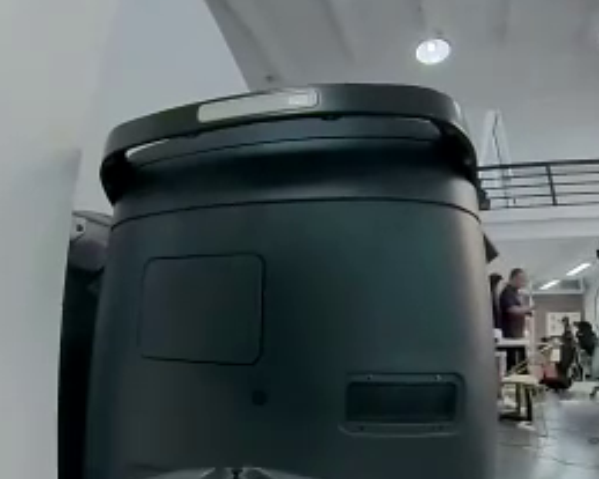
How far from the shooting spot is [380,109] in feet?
1.189

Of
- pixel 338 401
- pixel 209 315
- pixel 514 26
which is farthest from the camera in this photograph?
pixel 514 26

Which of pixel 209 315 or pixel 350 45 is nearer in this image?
pixel 209 315

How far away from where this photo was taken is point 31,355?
0.307 metres

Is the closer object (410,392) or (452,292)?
(410,392)

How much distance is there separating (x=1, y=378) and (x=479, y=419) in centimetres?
52.2

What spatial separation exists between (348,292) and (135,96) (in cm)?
178.7

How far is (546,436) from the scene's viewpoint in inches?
102.27

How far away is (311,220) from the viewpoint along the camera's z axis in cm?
39.5

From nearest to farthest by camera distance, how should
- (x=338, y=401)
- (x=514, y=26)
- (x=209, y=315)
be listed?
1. (x=338, y=401)
2. (x=209, y=315)
3. (x=514, y=26)

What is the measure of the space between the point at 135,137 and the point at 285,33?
565.5 centimetres

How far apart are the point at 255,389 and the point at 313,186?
9.27 inches

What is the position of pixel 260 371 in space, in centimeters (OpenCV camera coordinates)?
(-3.9, 13.7, 34.6)

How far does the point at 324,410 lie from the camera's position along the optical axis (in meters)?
0.329

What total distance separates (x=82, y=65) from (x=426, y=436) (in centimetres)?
63.9

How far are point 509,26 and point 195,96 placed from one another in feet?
16.122

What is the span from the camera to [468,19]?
15.353 ft

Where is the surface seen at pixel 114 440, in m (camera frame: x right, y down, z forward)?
(-0.226, 0.248, 0.348)

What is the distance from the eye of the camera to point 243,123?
1.216 feet

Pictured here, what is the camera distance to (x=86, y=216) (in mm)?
759

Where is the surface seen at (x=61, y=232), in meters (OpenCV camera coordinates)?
(-0.292, -0.018, 0.374)

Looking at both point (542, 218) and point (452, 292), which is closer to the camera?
point (452, 292)

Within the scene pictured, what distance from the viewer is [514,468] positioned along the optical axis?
1.940 metres
